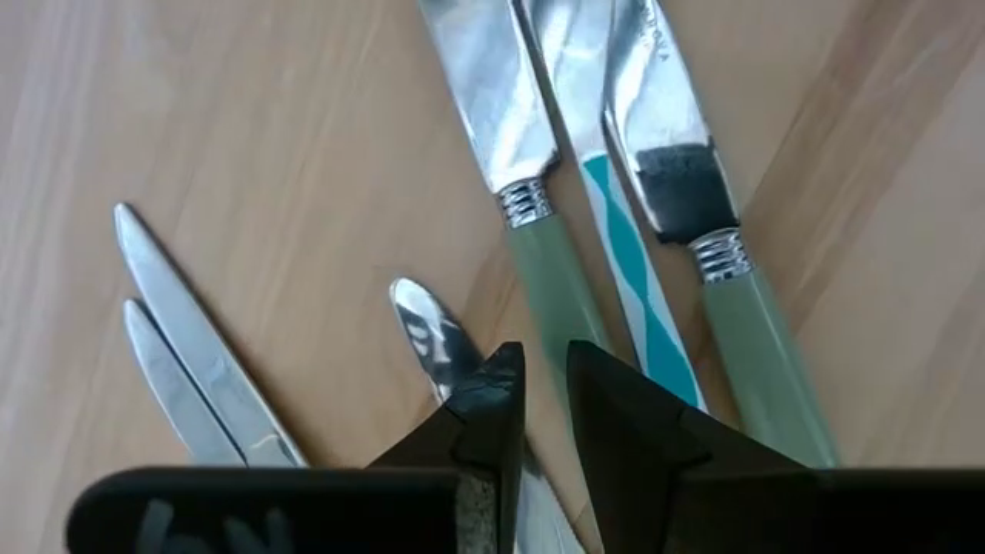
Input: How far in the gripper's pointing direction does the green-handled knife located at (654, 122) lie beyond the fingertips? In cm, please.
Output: 0.9 centimeters
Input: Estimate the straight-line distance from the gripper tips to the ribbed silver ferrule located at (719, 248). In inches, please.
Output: 1.7 inches
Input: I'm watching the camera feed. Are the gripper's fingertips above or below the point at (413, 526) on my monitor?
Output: Above
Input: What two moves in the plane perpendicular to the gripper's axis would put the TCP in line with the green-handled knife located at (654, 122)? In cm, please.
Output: Right: 2.2 centimeters; up: 5.1 centimeters
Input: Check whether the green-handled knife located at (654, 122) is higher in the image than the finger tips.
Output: Yes
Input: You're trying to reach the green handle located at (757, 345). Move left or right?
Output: Right
